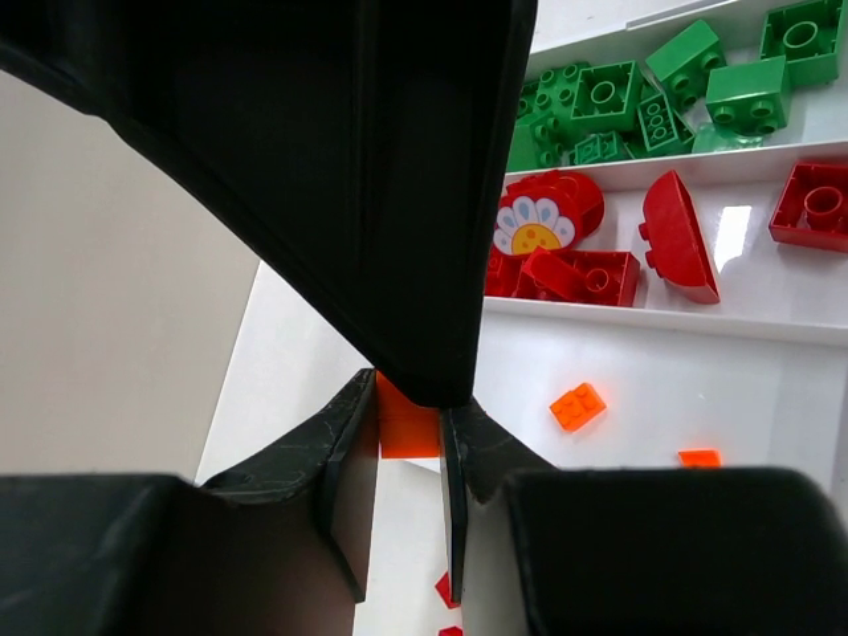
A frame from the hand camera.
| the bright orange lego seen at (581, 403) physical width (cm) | 2 |
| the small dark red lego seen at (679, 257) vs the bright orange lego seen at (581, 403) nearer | small dark red lego |
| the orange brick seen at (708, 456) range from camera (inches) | 10 |
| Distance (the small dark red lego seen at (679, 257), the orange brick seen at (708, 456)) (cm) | 9 |
